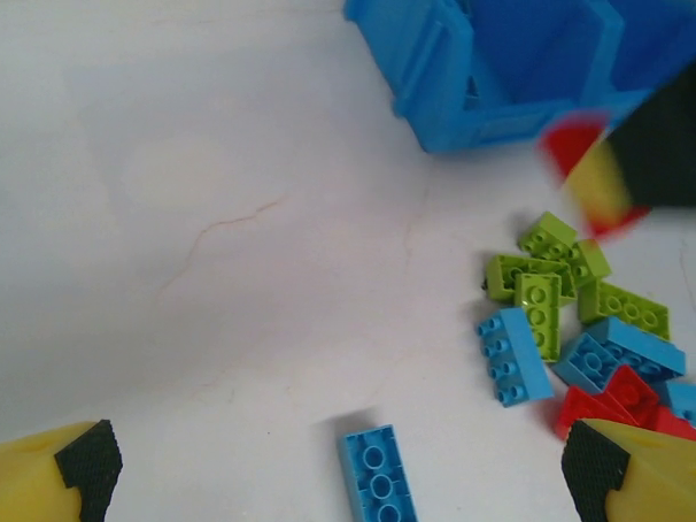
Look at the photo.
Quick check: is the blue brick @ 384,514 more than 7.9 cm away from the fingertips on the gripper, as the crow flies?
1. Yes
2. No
1. Yes

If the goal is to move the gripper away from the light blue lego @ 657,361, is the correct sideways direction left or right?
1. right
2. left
2. left

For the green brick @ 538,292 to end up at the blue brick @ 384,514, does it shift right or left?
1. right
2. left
2. left

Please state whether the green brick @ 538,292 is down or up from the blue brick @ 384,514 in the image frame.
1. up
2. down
1. up

